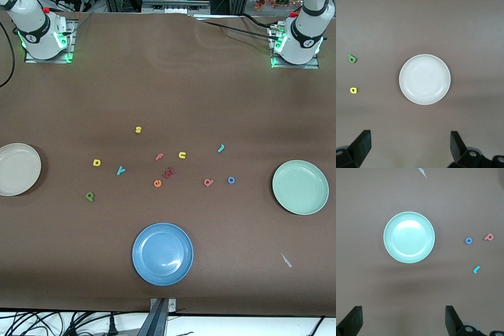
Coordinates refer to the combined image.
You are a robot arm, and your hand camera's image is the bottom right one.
the green plate at pixel [409, 237] est. width:
20cm
the green plate at pixel [409, 237] depth from viewpoint:
56cm
